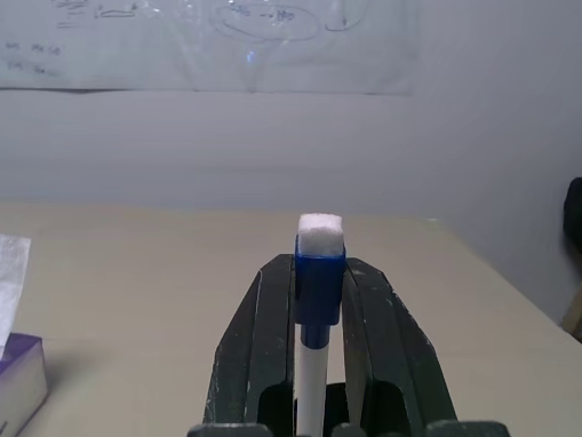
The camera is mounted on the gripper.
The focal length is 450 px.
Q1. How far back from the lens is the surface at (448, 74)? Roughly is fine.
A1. 138 cm.

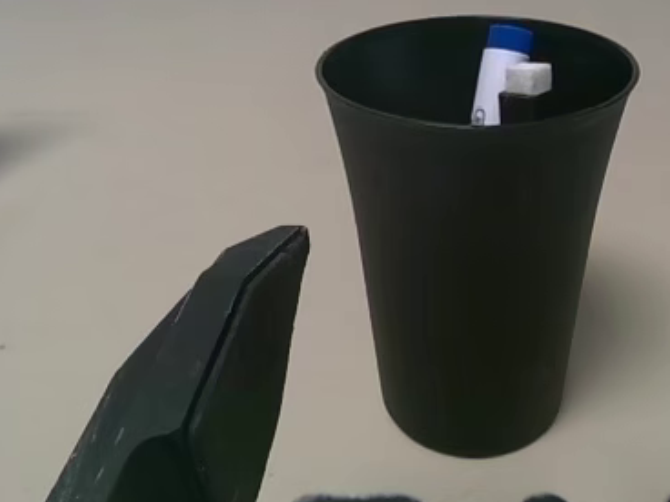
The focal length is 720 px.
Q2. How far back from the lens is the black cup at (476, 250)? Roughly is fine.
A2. 18 cm.

